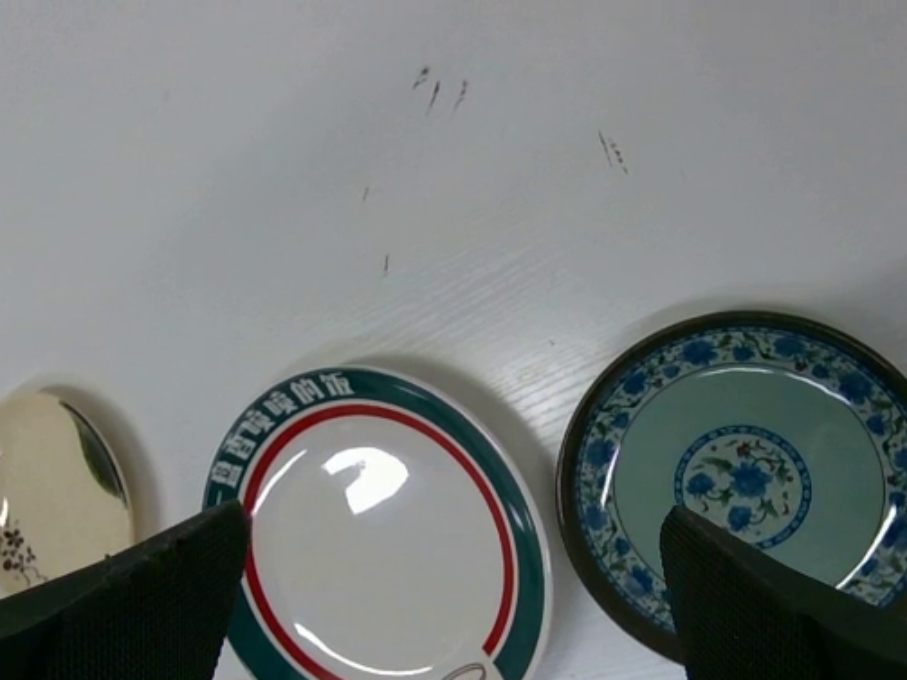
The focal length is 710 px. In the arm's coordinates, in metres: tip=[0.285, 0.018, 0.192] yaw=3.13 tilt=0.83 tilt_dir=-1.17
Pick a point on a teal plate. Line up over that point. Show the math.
Teal plate: pixel (765, 422)
Where the gripper would land: (626, 427)
Offset right in the picture: about 0.056 m
Offset up in the picture: about 0.005 m
Picture right, in the arm's axes = (cos(yaw), sin(yaw)) = (cos(3.13), sin(3.13)) = (-1.000, 0.012)
Picture up, in the arm's axes = (-sin(yaw), cos(yaw)) = (-0.012, -1.000)
Move = offset right * picture right + offset up * picture up = 0.056 * (-1.000, 0.012) + 0.005 * (-0.012, -1.000) = (-0.056, -0.004) m
New position = tip + move = (0.285, 0.018) + (-0.056, -0.004) = (0.229, 0.014) m
Length of the move = sqrt((-0.056)^2 + (-0.004)^2) = 0.056 m
Lined up to begin with (within 0.02 m)? 0.056 >= 0.02, so no
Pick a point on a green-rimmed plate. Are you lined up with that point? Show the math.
Green-rimmed plate: pixel (393, 612)
Where the gripper would land: (626, 427)
Offset right in the picture: about -0.117 m
Offset up in the picture: about -0.102 m
Picture right, in the arm's axes = (cos(yaw), sin(yaw)) = (cos(3.13), sin(3.13)) = (-1.000, 0.012)
Picture up, in the arm's axes = (-sin(yaw), cos(yaw)) = (-0.012, -1.000)
Move = offset right * picture right + offset up * picture up = -0.117 * (-1.000, 0.012) + (-0.102) * (-0.012, -1.000) = (0.118, 0.101) m
New position = tip + move = (0.285, 0.018) + (0.118, 0.101) = (0.403, 0.119) m
Length of the move = sqrt(0.118^2 + 0.101^2) = 0.155 m
Lined up (within 0.02 m)? 0.155 >= 0.02, so no
